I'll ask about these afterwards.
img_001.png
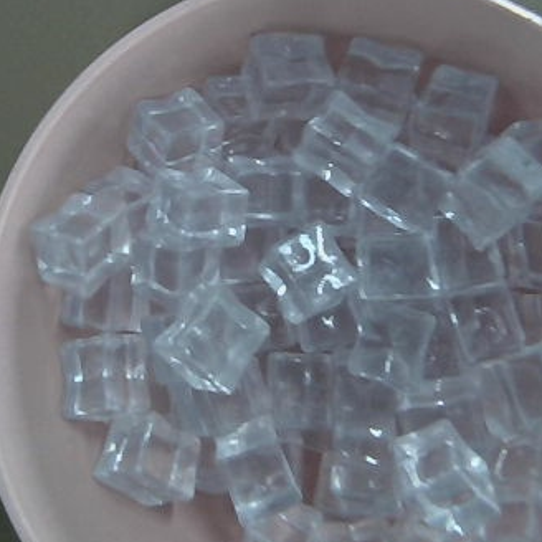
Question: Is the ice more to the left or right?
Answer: Left.

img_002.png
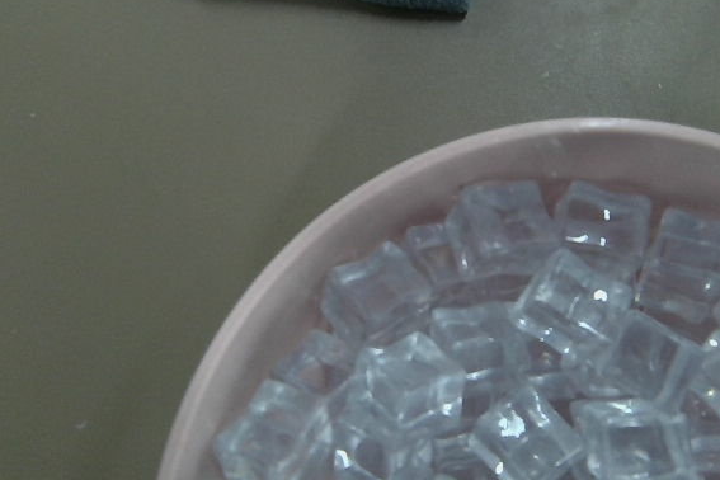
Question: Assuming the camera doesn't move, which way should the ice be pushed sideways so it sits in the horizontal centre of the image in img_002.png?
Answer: Left.

